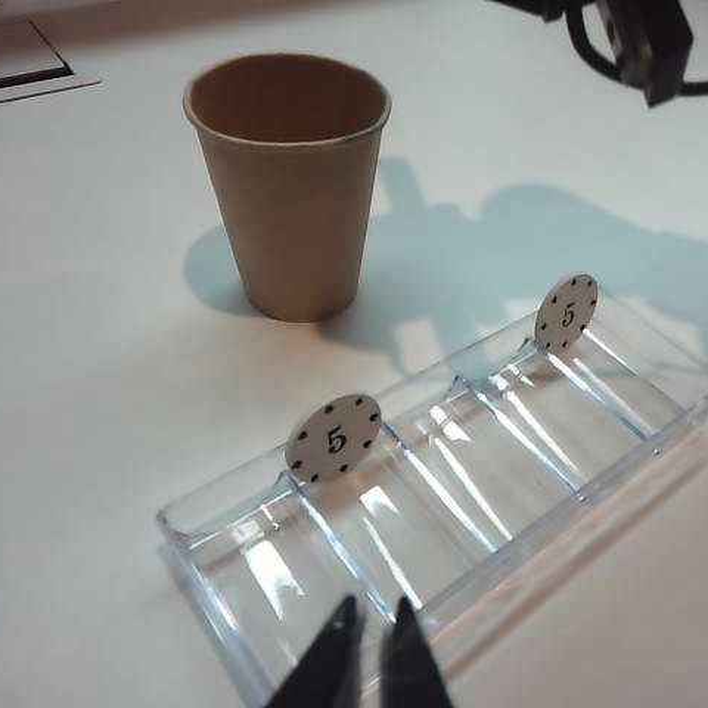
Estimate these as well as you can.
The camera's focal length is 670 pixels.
1. My hand camera: how far up or down to the cup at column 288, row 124 from my aim?
2.8 cm up
2. Would moving the gripper 50 cm in its pointing direction leave it still before the cup?
nope
3. Is the cup sitting left or right of the fingertips?
left
